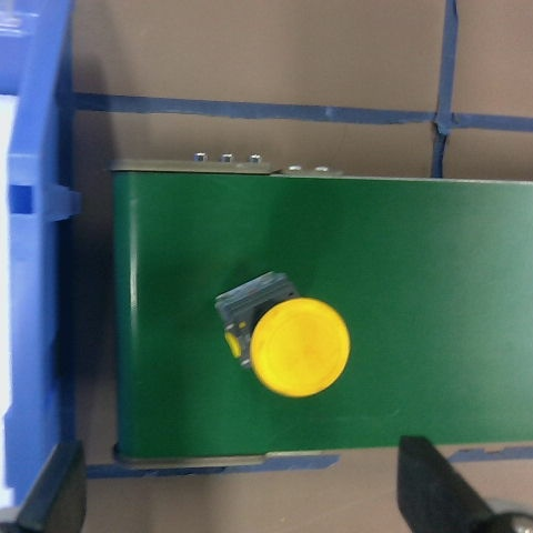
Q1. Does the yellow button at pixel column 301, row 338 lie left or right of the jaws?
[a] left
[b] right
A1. b

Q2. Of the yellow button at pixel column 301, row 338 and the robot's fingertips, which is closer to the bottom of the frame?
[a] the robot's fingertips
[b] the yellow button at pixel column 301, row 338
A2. a

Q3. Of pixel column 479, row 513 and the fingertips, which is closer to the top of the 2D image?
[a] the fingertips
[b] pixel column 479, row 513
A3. a

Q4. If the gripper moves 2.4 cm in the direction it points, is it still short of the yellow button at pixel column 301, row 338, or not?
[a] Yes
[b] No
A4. a

